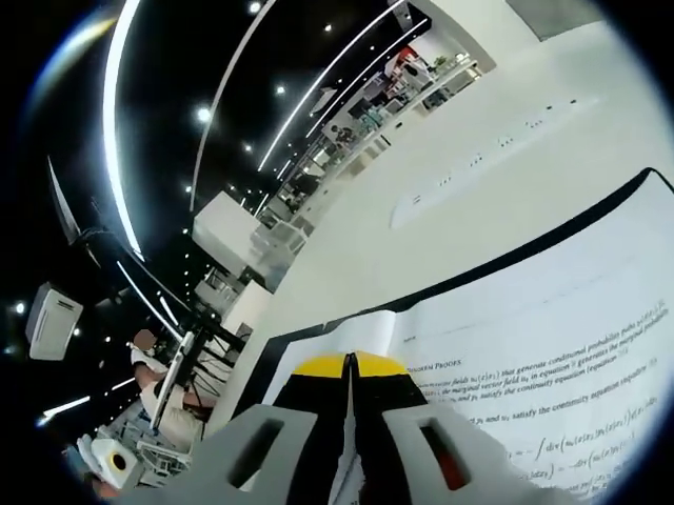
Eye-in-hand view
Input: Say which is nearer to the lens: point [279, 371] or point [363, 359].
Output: point [363, 359]
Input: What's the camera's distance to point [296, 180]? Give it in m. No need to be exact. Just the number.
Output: 4.8
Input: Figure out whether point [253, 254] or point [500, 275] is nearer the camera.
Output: point [500, 275]
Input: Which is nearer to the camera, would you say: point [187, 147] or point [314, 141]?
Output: point [187, 147]
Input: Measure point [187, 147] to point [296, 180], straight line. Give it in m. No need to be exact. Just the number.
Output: 2.6
